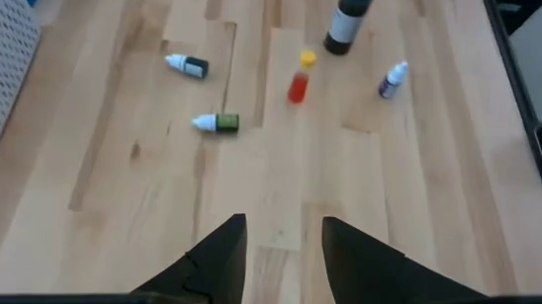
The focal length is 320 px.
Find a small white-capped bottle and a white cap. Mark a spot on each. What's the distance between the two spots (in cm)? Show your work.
Small white-capped bottle: at (190, 65), depth ≈ 35.5 cm
White cap: at (397, 74), depth ≈ 35.2 cm
Difference in the image plane ≈ 22.9 cm
Depth difference = 35.5 − 35.2 = 0.3 cm
Total distance = √(difference in the image plane² + depth difference²) = √(22.9² + 0.3²) = 22.9 cm
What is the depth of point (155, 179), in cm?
31.2
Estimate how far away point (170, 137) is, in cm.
33.2
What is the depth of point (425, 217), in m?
0.32
